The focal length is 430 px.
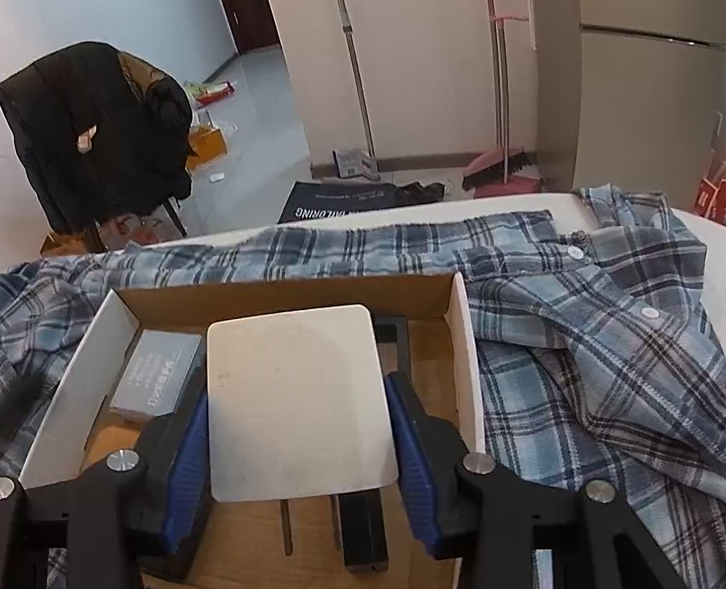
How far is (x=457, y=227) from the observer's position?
0.33 metres

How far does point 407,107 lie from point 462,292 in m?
1.46

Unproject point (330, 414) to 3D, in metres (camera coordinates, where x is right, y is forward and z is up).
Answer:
(-0.007, 0.104, -0.030)

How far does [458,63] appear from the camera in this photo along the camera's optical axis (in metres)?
1.36

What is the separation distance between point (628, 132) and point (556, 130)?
0.29m

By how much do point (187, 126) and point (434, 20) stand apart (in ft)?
3.04

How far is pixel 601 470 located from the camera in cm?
18.8

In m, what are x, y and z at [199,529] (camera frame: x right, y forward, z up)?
(-0.080, 0.188, -0.125)

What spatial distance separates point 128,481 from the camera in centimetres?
6.6

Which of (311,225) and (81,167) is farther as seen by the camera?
(81,167)

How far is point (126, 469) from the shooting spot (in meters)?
0.07

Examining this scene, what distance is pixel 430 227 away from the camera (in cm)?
33.8

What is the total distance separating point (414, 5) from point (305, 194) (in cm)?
84.4

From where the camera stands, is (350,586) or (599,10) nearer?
(350,586)

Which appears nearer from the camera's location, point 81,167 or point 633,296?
point 633,296

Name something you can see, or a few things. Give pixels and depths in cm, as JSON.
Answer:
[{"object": "plaid shirt", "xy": [611, 333], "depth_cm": 22.2}, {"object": "white square lid", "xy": [297, 398], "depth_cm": 10.5}]

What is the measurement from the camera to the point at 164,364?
0.806ft

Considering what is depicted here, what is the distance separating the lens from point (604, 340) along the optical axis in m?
0.21
